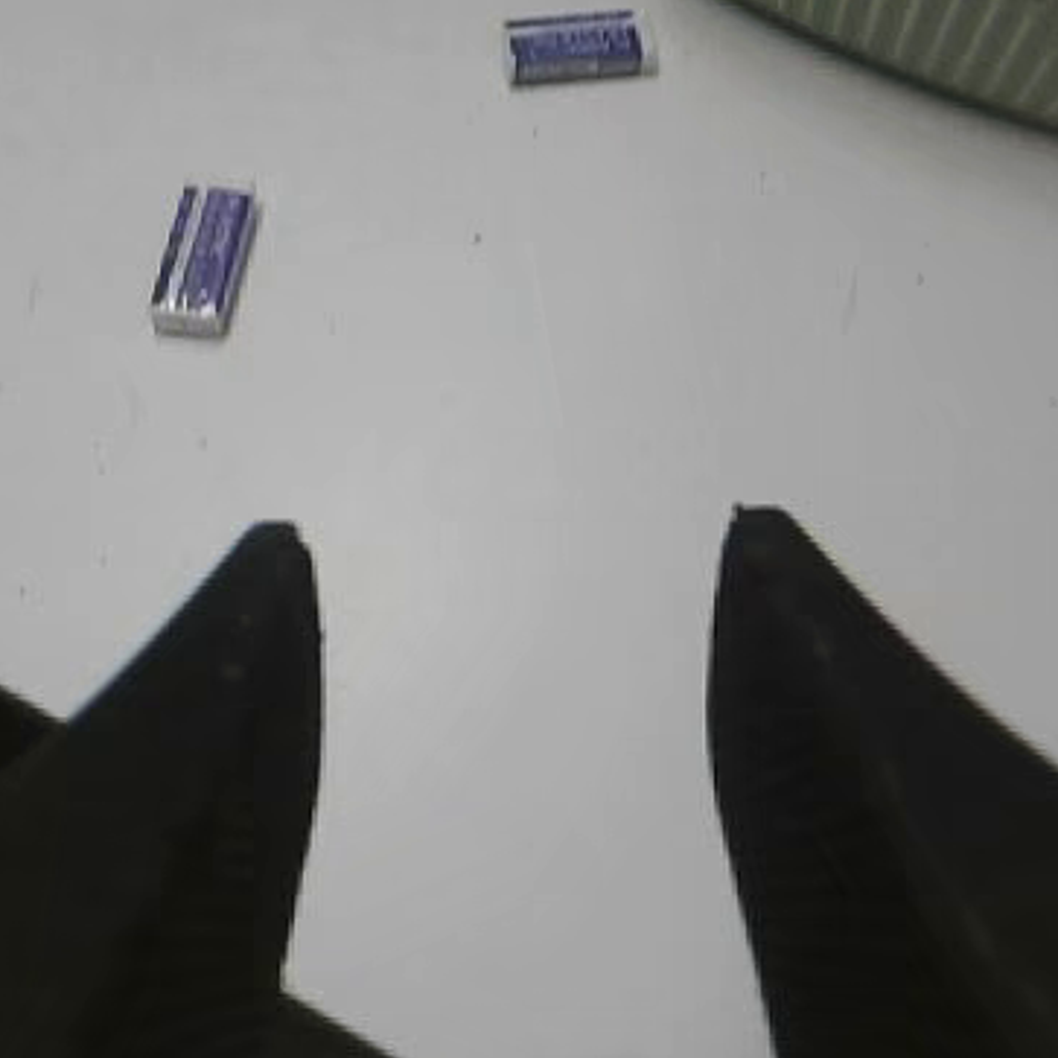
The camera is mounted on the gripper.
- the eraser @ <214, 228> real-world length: 1.8 inches.
